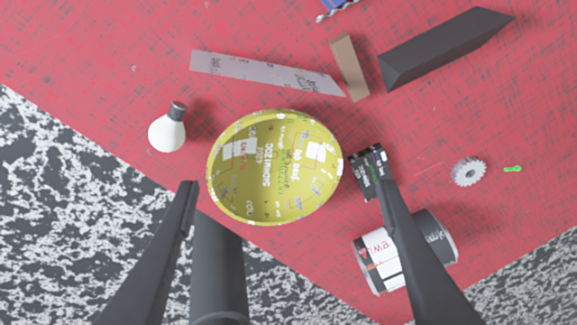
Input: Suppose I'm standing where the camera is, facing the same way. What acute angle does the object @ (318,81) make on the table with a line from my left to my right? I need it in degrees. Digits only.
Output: 14
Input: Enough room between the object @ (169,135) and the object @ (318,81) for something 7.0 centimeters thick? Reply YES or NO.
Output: NO
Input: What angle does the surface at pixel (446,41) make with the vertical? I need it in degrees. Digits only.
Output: 0
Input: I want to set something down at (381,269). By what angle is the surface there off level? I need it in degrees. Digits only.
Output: 42
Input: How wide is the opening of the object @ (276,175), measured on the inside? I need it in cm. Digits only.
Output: 12.1
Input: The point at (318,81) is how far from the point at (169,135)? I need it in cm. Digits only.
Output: 13.5
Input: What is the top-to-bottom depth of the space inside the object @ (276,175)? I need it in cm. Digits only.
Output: 3.9
